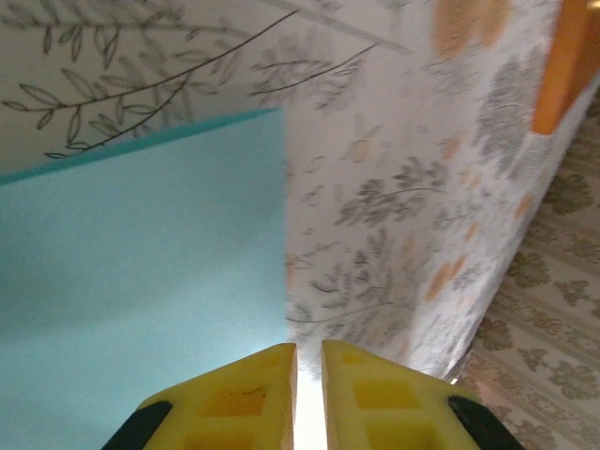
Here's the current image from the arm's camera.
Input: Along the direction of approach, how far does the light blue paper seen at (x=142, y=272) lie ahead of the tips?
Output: That'd be 0.006 meters.
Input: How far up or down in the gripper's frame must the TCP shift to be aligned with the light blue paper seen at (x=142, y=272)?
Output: You'd move 0.022 meters up.
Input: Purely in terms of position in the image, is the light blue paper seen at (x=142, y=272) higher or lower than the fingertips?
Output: In the image, the light blue paper seen at (x=142, y=272) appears higher than the fingertips.
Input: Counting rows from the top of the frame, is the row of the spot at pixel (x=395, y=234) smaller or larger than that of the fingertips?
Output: The row number is smaller for the spot at pixel (x=395, y=234).
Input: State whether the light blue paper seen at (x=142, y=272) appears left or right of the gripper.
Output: Left, judging by the image.
